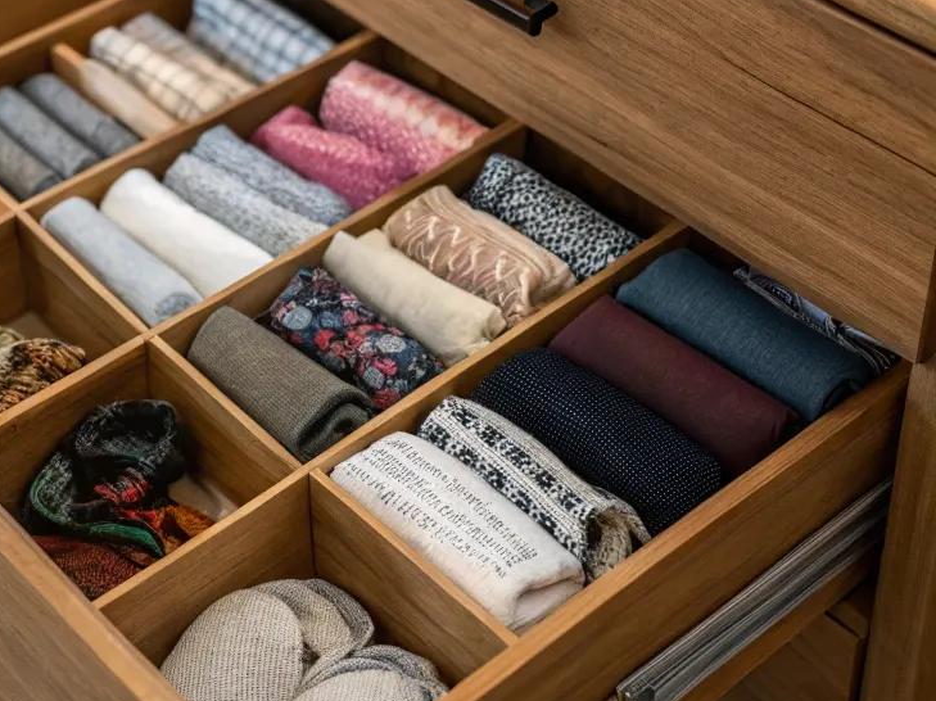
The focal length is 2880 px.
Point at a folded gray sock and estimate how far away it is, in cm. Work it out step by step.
Location: (262, 651)
Edges: (184, 699), (353, 597)
Size in the image = √((353 − 184)² + (699 − 597)²) = 197 px
Physical size ≈ 13.7 cm
Distance = focal length × physical size / size in the image = 2880 × 13.7 / 197 = 200.3 cm
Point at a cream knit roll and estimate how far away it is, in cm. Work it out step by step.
Location: (461, 527)
Edges: (355, 453), (564, 601)
Size in the image = √((564 − 355)² + (601 − 453)²) = 256 px
Physical size ≈ 17.8 cm
Distance = focal length × physical size / size in the image = 2880 × 17.8 / 256 = 200.2 cm
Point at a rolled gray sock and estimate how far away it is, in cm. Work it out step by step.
Location: (276, 384)
Edges: (199, 329), (351, 432)
Size in the image = √((351 − 199)² + (432 − 329)²) = 184 px
Physical size ≈ 13.6 cm
Distance = focal length × physical size / size in the image = 2880 × 13.6 / 184 = 212.9 cm
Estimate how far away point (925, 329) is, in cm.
197.9
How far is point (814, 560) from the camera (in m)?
2.062
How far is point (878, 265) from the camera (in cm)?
198.5
